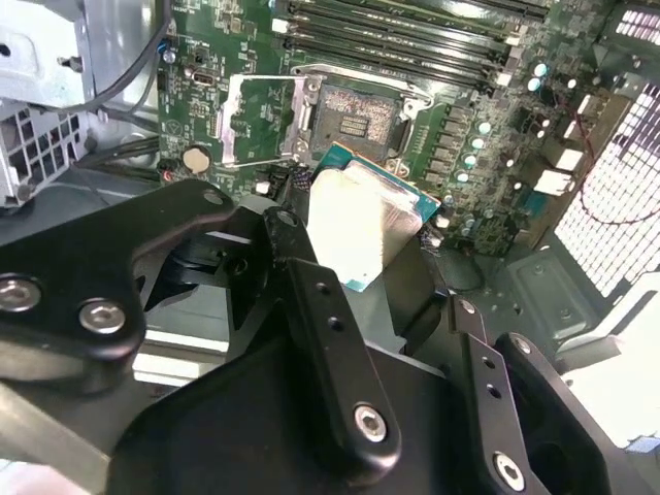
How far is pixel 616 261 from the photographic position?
0.246m

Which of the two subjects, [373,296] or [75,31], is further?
[373,296]

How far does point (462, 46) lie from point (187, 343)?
25.2 centimetres

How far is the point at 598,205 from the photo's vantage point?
267 millimetres

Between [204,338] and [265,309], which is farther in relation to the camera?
[204,338]

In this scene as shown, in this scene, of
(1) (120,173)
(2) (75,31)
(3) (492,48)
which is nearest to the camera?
(2) (75,31)

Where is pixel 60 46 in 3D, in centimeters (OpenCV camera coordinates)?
(-13.2, -9.8, 19.9)

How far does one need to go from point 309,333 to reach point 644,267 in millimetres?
236

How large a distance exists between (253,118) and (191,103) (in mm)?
45

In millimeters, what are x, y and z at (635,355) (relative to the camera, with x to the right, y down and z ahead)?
(177, 63, 232)

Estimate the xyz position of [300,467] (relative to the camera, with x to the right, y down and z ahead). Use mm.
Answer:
(-4, 32, 59)

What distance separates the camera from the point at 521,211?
339 mm

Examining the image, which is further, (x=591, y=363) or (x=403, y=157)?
(x=403, y=157)

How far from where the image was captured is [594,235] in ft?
0.879

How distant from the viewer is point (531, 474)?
0.068 m

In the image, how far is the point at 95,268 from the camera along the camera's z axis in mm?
68

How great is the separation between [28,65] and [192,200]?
179 millimetres

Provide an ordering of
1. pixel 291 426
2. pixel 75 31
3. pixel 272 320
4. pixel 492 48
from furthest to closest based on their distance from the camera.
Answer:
pixel 492 48
pixel 75 31
pixel 272 320
pixel 291 426

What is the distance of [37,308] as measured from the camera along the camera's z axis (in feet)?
0.187

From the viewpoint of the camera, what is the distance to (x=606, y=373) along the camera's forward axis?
0.236m

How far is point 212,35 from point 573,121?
0.826ft

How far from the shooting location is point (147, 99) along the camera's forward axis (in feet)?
1.011

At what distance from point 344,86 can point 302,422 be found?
25.9 cm
